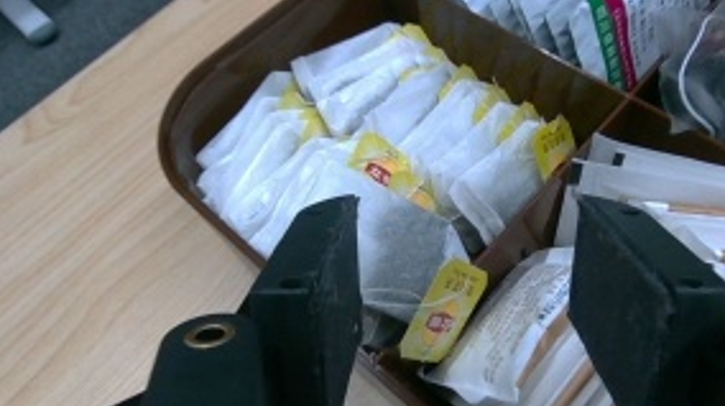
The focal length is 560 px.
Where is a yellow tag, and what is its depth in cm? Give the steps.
Location: (442, 310)
Edge pixels: (415, 362), (470, 264)
Apparent span = sqrt((470 - 415)**2 + (362 - 264)**2) = 112 px
Real span ~ 3.3 cm
Distance = focal length * real span / apparent span = 560 * 3.3 / 112 = 16.5 cm
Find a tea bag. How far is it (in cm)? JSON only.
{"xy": [402, 256], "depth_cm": 17.8}
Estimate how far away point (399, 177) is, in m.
0.202
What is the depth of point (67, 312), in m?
0.236
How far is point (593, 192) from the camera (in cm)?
18.4
